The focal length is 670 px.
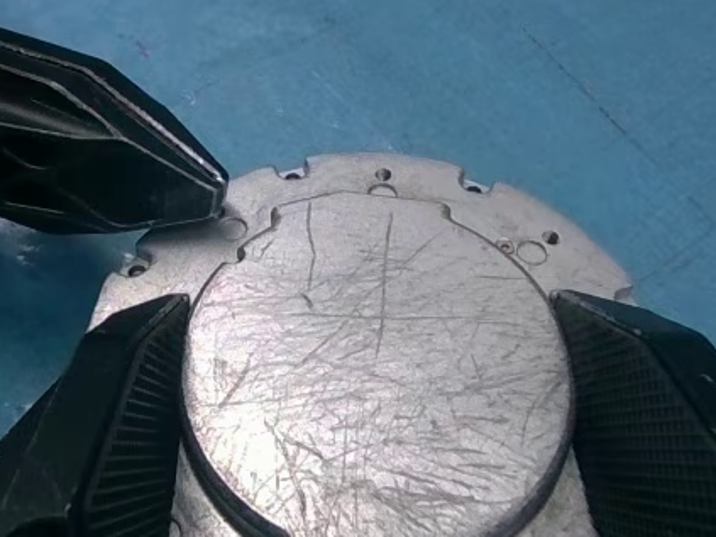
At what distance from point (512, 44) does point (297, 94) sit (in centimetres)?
6.7

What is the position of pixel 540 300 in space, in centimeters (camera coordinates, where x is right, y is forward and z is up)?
(2.7, 10.2, -0.5)

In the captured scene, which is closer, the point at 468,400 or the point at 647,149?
the point at 468,400

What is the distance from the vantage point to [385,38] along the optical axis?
0.646 ft

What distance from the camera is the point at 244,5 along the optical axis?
0.201 meters

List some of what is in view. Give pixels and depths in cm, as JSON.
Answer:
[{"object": "lid", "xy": [378, 375], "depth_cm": 9.2}]

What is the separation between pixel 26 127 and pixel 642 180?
14.3cm

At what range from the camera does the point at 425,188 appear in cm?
12.0

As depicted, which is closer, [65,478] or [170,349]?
[65,478]

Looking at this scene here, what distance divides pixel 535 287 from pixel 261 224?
0.146 ft

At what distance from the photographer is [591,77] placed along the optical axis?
7.61 inches

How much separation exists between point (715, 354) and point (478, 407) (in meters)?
0.028

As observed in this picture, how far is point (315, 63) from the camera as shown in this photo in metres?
0.189

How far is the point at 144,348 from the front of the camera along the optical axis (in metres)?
0.082

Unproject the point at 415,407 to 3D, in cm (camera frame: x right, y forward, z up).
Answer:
(0.7, 9.0, -1.8)

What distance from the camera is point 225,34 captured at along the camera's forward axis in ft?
0.633

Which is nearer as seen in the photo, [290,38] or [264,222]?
[264,222]

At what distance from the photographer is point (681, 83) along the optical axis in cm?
19.4
